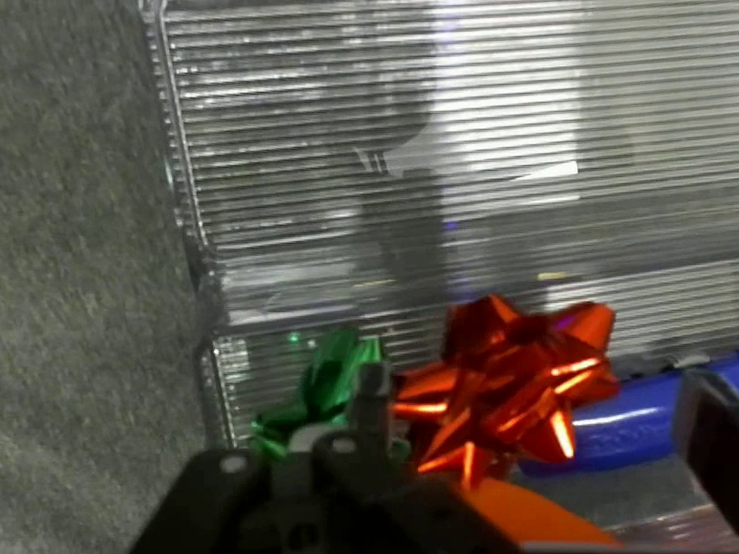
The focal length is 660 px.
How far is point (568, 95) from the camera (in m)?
0.214
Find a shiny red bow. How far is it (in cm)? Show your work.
Position in the image: (507, 380)
Endpoints: (484, 297), (530, 459)
Size in the image = √((530 - 484)² + (459 - 297)²) = 168 px
Actual size ≈ 4.1 cm
Distance = focal length × actual size / size in the image = 660 × 4.1 / 168 = 16.1 cm
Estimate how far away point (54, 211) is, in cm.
18.9
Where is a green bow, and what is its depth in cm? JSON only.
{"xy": [325, 384], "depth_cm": 16.1}
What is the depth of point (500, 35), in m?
0.202
